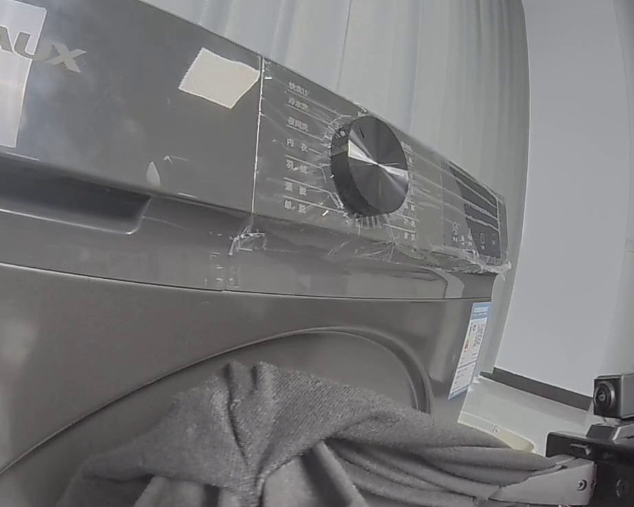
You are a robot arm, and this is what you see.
- Please verify whether the lens is less than 1000 mm from the spot at pixel x=506, y=360. Reply YES or NO.
- NO
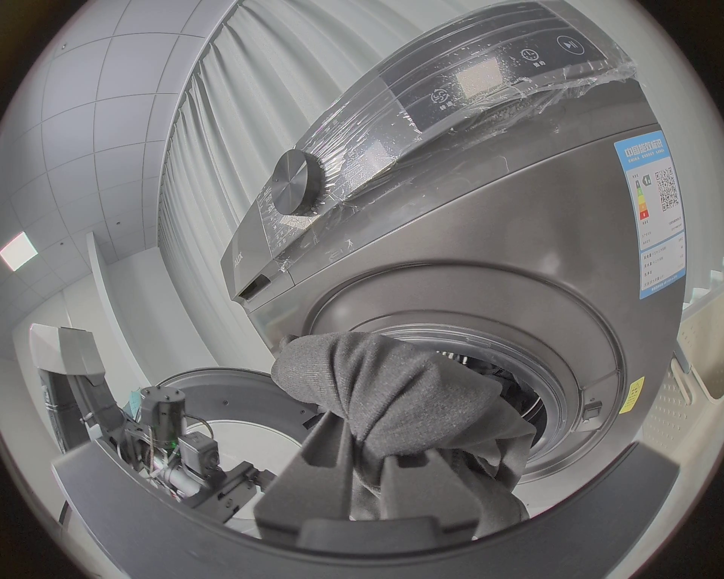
- Please verify whether the lens is less than 67 mm from the spot at pixel x=335, y=145. Reply YES or NO.
- NO
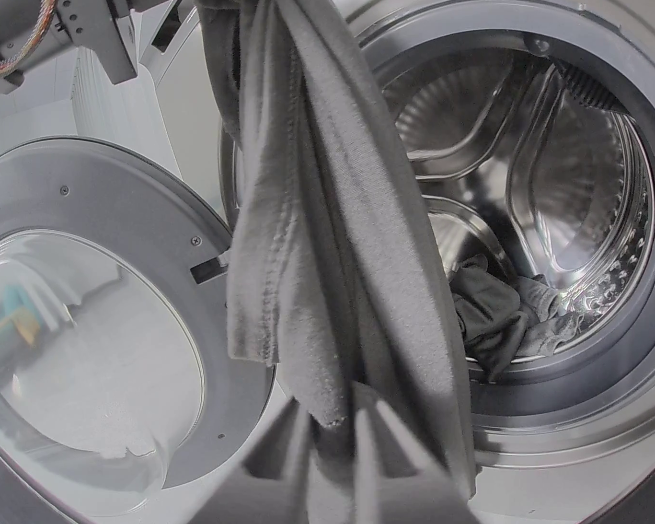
- Please verify whether the lens is less than 500 mm from the drum seen at x=539, y=172. Reply YES or NO.
- YES
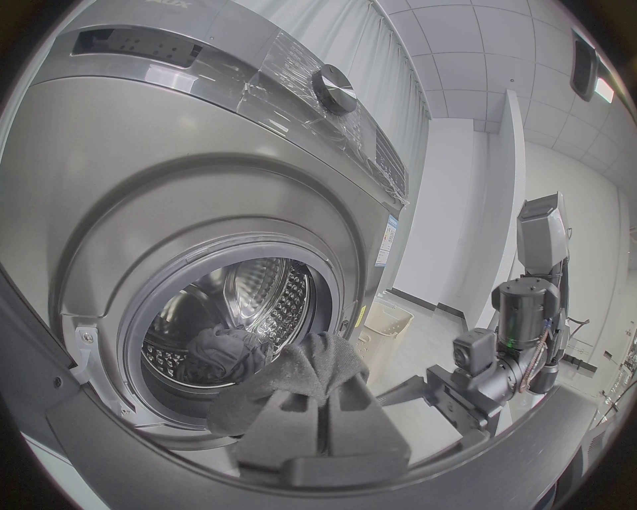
- Please verify whether the lens is less than 500 mm from the spot at pixel x=330, y=325. Reply YES or NO.
- YES
